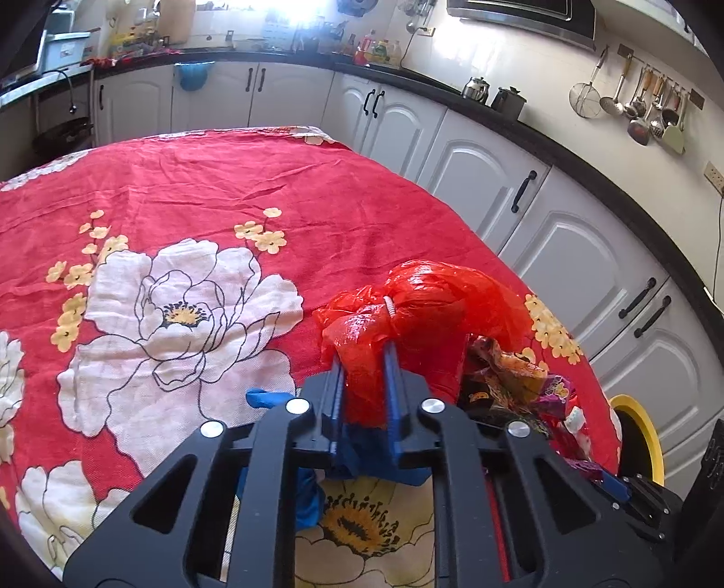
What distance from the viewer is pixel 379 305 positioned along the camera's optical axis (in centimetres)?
12.7

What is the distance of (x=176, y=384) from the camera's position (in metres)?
0.114

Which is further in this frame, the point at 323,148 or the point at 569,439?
the point at 323,148

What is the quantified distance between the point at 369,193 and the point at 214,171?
0.613ft

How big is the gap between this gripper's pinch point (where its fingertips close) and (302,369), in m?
0.038

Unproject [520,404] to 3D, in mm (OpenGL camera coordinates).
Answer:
(107, -78, -154)

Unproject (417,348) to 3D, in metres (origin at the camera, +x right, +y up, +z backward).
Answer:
(0.025, -0.027, -0.124)

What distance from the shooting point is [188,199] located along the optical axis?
22.1 cm

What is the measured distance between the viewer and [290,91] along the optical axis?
1142 millimetres

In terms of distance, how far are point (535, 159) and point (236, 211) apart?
685 mm

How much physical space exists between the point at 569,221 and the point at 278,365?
0.687 m

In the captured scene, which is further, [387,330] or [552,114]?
[552,114]

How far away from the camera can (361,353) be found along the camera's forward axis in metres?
0.110

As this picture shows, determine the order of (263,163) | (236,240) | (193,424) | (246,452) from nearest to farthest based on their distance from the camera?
(246,452) < (193,424) < (236,240) < (263,163)

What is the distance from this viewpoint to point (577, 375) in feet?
0.651

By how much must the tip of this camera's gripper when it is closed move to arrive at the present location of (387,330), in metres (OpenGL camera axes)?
(0.011, 0.017, 0.013)

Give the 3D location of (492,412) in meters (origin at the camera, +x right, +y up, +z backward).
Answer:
(0.072, -0.068, -0.130)

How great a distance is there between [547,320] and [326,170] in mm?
311

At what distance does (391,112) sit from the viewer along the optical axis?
93.8 cm

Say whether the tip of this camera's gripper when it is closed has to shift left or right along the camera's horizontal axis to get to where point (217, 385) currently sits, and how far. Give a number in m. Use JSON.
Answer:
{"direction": "left", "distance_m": 0.074}

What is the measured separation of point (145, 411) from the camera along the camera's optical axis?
0.316 feet

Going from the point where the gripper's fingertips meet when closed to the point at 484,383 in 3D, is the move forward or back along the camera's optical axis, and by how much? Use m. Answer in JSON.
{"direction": "forward", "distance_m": 0.022}

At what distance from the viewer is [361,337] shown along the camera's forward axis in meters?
0.115

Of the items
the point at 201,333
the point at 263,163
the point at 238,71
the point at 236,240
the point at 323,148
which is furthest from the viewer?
the point at 238,71

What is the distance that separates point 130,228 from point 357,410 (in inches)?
8.86

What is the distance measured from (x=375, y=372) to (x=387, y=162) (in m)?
1.072

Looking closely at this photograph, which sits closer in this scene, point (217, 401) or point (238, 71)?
point (217, 401)
